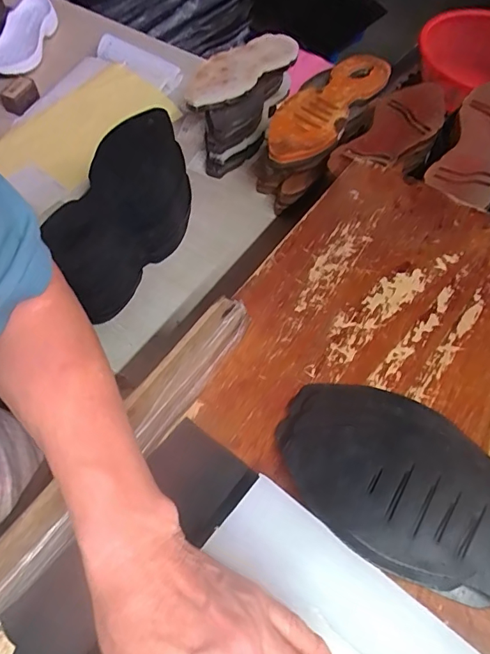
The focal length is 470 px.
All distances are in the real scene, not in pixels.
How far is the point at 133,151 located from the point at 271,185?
0.828ft

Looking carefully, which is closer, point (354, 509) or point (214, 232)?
point (354, 509)

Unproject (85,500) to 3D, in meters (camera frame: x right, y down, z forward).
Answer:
(-0.095, 0.103, 0.272)

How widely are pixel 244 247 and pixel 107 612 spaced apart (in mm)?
615

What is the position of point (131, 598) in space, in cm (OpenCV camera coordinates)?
(-6.1, 14.7, 24.6)

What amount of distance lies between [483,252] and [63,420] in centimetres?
44.9

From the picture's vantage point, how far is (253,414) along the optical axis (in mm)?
413

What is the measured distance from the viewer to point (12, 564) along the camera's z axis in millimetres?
330

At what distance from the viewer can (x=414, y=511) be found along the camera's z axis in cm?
34.4

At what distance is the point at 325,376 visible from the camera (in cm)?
43.5

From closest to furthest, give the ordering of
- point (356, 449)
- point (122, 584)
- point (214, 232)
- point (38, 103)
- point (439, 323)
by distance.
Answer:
point (122, 584)
point (356, 449)
point (439, 323)
point (214, 232)
point (38, 103)

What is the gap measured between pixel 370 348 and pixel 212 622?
0.283 m

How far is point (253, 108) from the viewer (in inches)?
33.30

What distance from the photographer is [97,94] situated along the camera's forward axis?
0.974 metres

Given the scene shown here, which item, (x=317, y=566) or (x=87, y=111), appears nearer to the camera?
(x=317, y=566)

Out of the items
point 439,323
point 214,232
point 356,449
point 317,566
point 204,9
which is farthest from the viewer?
point 204,9

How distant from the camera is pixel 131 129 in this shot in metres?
0.663

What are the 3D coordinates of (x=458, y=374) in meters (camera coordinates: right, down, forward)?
(0.200, 0.045, 0.435)

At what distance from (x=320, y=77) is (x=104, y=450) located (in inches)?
30.46

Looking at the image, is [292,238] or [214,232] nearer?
[292,238]

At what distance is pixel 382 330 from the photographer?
45.9 centimetres

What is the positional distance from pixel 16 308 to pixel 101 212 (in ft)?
1.077

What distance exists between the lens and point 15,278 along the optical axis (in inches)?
12.38
